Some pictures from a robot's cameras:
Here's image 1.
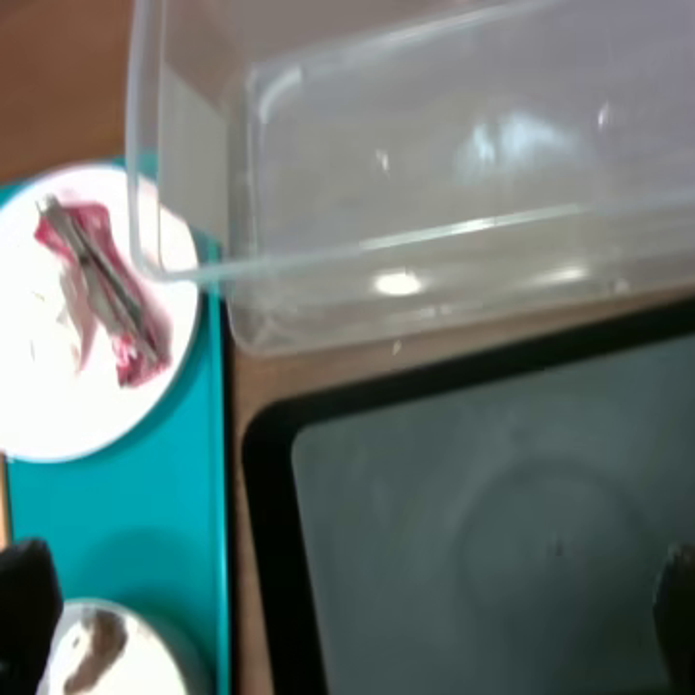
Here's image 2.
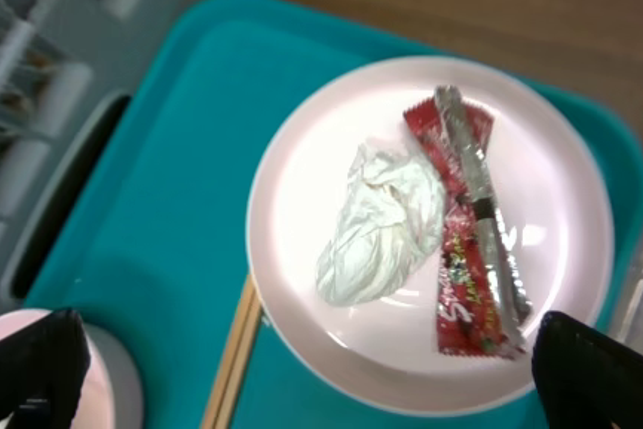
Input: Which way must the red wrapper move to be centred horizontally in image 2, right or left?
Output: Left
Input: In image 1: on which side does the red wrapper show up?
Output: Left
